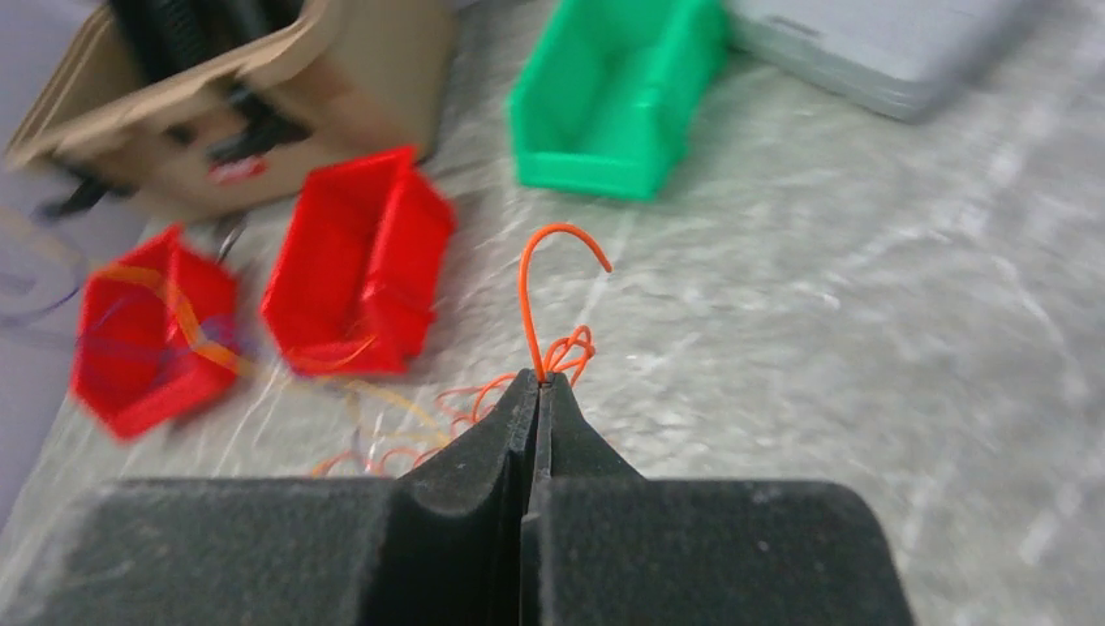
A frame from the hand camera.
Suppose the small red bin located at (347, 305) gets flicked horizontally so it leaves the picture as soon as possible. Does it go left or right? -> left
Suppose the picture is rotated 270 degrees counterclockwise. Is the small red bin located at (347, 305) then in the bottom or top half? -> top
